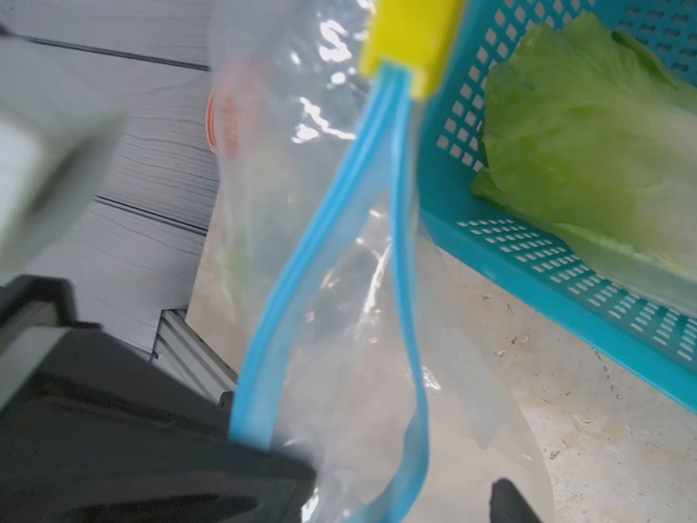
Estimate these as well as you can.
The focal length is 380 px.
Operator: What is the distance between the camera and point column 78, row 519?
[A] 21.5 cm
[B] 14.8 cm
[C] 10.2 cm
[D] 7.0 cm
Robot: [C] 10.2 cm
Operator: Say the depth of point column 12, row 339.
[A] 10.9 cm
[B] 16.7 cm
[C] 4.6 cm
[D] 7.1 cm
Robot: [A] 10.9 cm
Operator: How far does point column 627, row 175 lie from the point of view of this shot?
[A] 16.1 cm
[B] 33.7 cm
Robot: [A] 16.1 cm
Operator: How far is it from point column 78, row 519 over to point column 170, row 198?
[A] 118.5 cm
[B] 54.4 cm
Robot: [B] 54.4 cm
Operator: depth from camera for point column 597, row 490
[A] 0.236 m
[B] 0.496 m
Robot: [A] 0.236 m
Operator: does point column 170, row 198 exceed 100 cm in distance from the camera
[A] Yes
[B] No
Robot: [B] No
